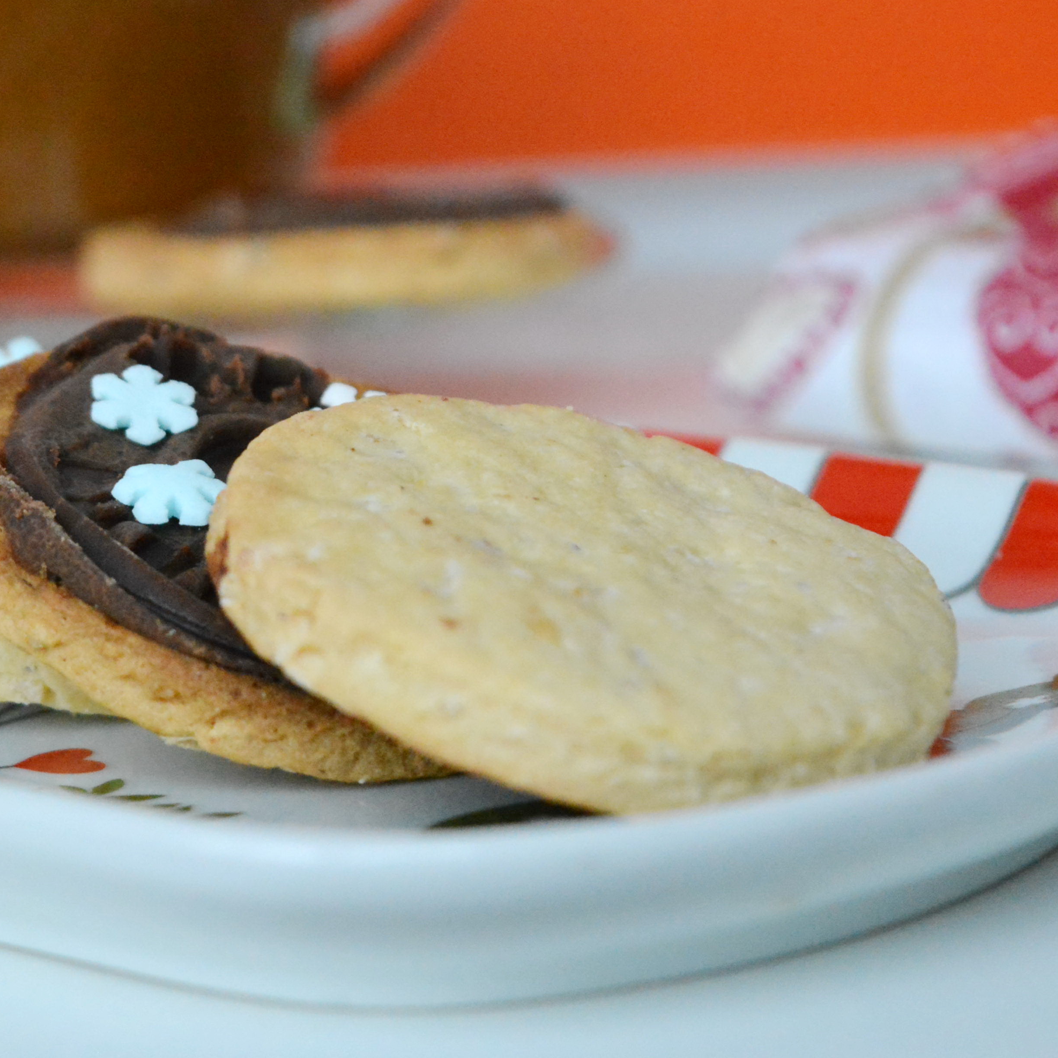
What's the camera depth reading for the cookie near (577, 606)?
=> roughly 18.9 centimeters
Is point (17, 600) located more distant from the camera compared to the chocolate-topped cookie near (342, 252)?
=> no
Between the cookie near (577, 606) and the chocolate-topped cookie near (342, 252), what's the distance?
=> roughly 13.2 centimeters
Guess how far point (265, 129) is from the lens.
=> roughly 37.6 centimeters
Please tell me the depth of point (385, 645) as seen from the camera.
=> roughly 18.3 centimeters
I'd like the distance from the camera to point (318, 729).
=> roughly 19.6 centimeters
